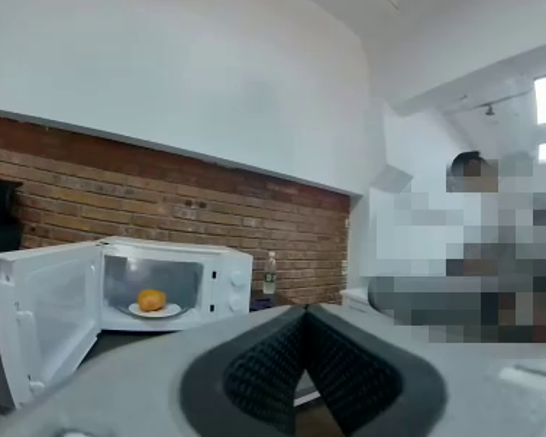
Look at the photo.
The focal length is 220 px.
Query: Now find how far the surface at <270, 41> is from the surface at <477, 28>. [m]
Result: 1.48 meters
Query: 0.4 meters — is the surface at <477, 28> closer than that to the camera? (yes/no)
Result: No
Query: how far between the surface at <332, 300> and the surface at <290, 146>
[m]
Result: 1.14 meters
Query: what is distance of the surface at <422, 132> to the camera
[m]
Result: 2.13 meters
